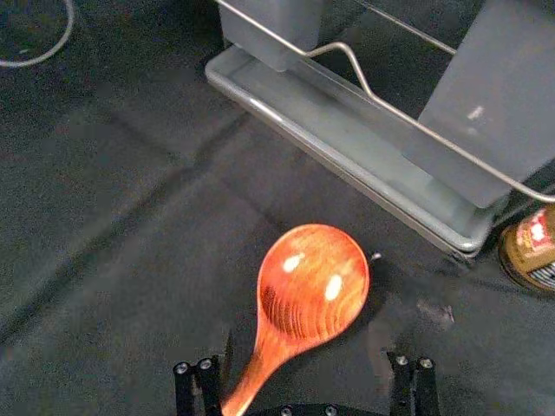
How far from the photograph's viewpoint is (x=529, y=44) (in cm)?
12.0

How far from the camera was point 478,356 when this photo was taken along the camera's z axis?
201 millimetres

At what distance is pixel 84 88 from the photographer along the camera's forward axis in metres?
0.274

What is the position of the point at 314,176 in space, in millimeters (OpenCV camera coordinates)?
(27, -23, 246)

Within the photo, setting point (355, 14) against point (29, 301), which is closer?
point (29, 301)

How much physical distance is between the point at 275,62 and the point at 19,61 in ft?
0.741

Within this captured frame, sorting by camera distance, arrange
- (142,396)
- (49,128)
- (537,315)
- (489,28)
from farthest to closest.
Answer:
(49,128) → (537,315) → (142,396) → (489,28)

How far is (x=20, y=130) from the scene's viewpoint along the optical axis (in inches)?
10.14

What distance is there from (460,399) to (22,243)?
28.8 cm

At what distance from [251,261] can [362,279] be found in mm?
72

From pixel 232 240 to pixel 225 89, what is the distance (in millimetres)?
119

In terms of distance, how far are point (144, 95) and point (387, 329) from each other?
0.247 m

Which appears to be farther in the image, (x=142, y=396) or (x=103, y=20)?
(x=103, y=20)

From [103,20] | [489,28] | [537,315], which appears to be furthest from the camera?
[103,20]

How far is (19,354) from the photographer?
0.195m

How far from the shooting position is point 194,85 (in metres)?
0.277

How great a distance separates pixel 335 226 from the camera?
0.231m

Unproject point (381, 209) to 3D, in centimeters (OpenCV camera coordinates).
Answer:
(7.2, 0.0, 23.5)

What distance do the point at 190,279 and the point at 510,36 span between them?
0.655 feet

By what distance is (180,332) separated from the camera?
0.203 m

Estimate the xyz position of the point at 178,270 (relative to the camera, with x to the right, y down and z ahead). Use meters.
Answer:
(-0.063, 0.040, 0.218)

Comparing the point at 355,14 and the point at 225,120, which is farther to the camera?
the point at 355,14

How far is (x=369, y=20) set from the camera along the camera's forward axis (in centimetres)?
32.4
